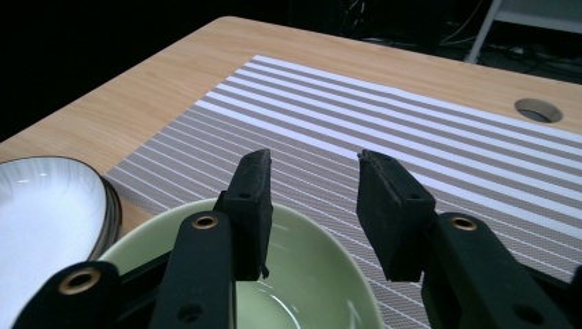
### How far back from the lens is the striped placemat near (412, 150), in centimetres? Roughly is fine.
32 cm

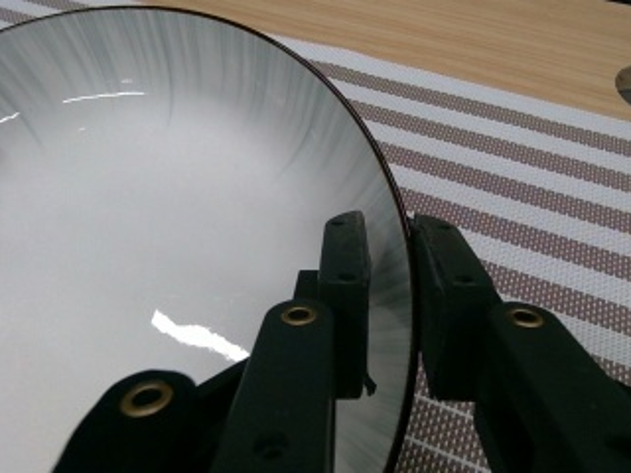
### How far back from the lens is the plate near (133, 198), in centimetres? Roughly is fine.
15 cm

